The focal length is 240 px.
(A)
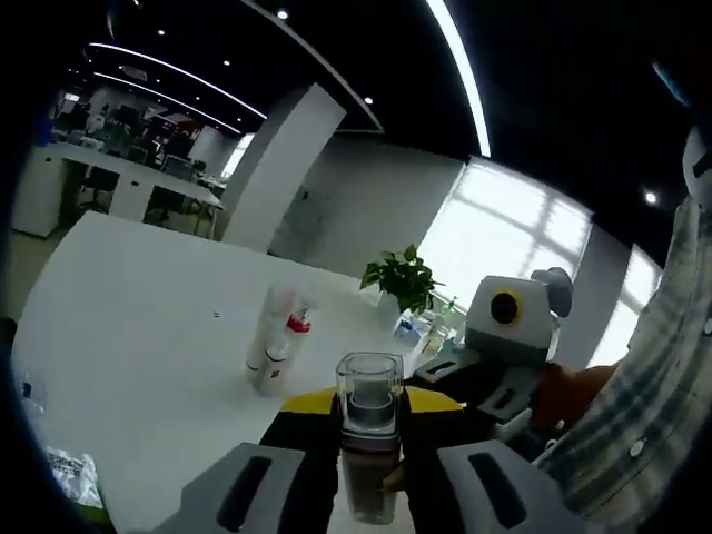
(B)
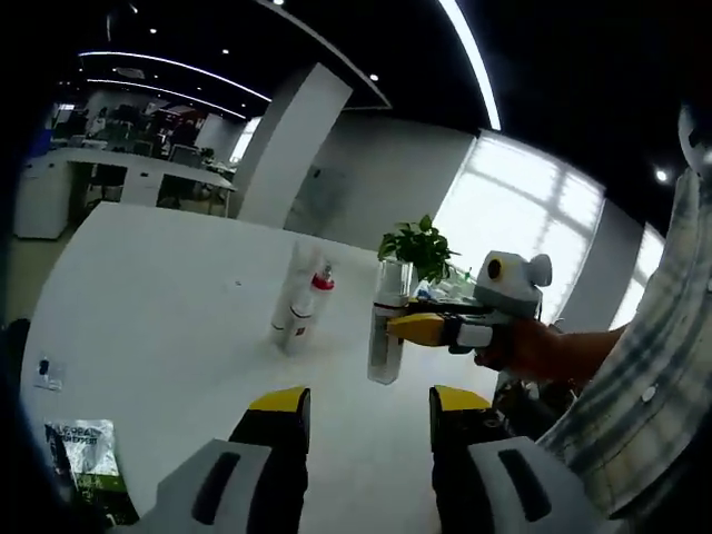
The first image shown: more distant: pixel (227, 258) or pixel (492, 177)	Pixel (492, 177).
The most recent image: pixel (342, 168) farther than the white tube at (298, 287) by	2.86 metres.
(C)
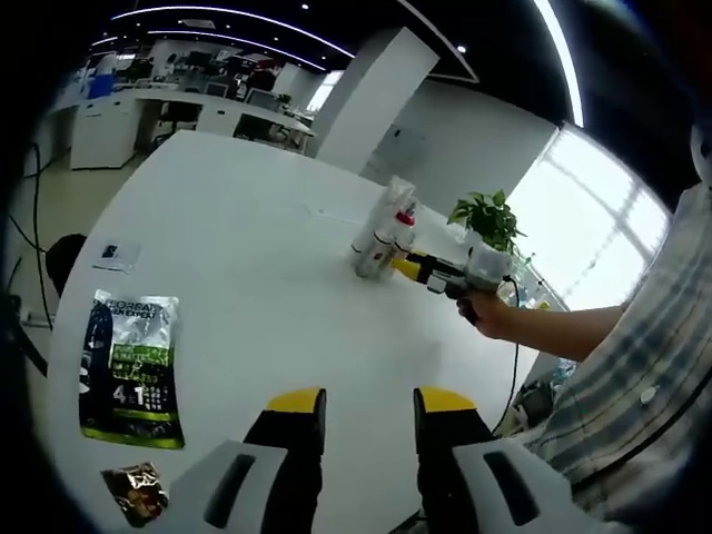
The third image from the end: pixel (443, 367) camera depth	0.16 metres.
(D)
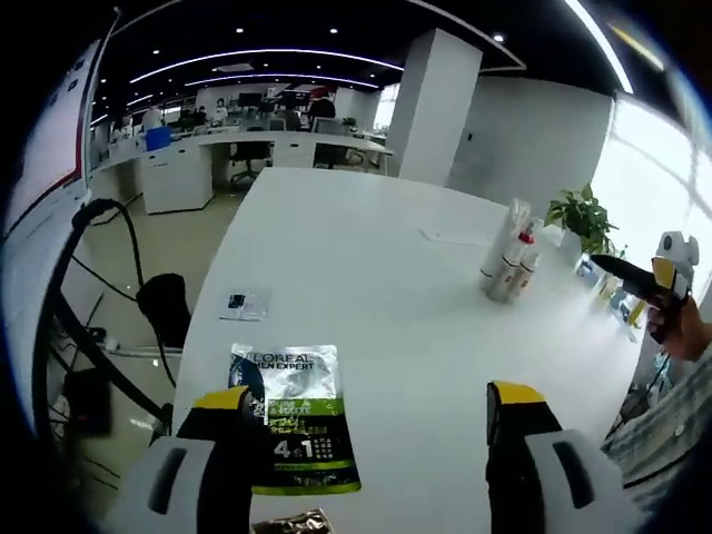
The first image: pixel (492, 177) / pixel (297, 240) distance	2.83 metres.
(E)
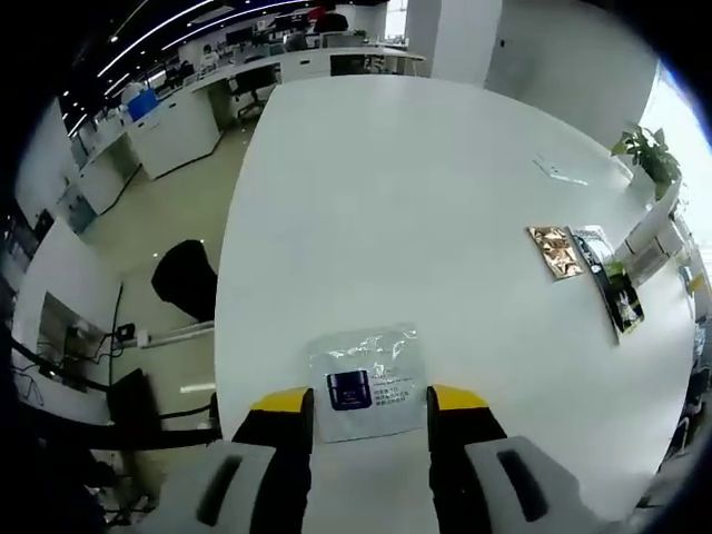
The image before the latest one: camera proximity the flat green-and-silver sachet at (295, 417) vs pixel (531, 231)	The flat green-and-silver sachet at (295, 417).
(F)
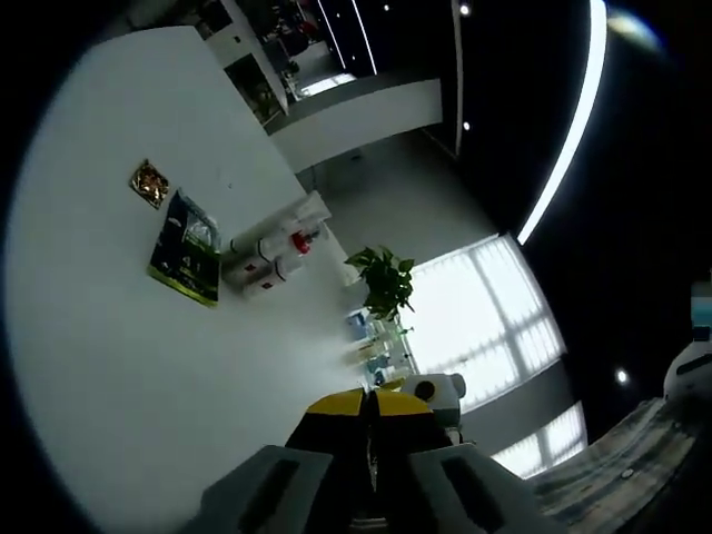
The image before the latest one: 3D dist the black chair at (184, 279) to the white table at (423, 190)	0.95 metres.
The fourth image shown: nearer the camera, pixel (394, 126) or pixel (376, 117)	Pixel (394, 126).
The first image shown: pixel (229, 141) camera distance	4.72 metres.
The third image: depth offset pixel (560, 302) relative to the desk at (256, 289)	1.47 metres.
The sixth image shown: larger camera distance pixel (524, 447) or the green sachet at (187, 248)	Pixel (524, 447).
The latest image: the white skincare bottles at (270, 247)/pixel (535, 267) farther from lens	Pixel (535, 267).
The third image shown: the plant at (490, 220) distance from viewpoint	0.99 metres.
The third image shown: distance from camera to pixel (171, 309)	0.19 metres.
